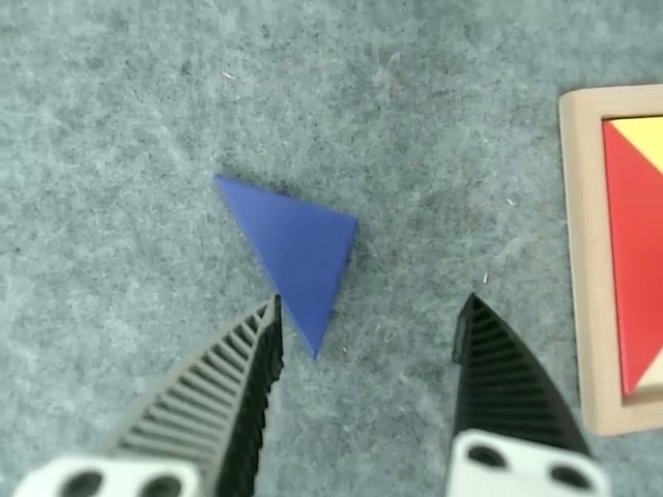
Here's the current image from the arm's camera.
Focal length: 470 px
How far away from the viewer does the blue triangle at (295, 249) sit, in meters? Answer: 0.149 meters
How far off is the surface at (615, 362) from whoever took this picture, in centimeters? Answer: 16.5 centimeters
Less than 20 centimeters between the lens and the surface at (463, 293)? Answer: yes
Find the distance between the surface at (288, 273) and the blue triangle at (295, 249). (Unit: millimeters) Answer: 8 millimeters
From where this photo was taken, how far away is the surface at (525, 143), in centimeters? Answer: 16.9 centimeters
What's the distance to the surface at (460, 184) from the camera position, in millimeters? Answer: 166 millimeters
